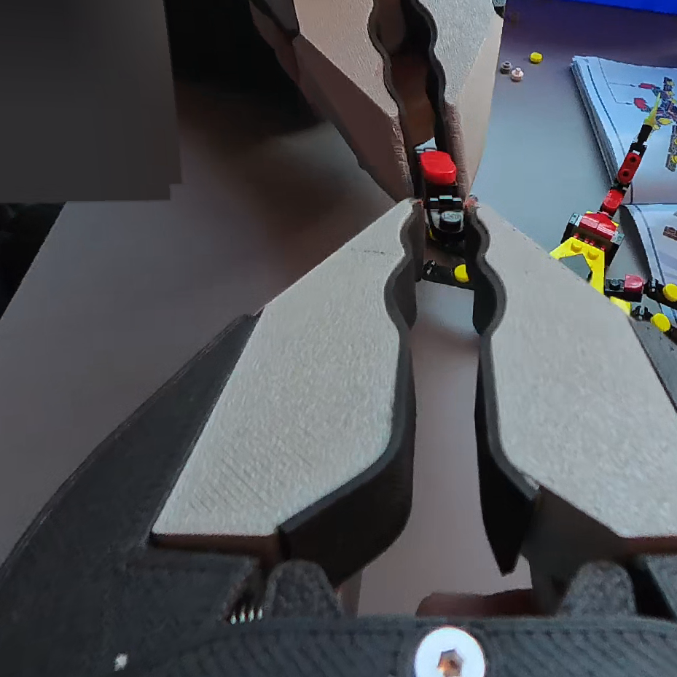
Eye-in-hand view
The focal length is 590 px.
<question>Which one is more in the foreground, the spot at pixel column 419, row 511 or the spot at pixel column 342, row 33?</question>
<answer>spot at pixel column 342, row 33</answer>
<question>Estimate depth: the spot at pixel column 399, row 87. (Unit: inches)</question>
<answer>8.9</answer>
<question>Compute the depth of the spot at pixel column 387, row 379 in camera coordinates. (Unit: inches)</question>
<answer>3.4</answer>
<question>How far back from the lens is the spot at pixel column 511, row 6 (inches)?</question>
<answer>15.7</answer>
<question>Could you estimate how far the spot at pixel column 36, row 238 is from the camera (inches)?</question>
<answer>17.9</answer>
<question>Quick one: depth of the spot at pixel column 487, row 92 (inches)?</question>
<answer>6.2</answer>
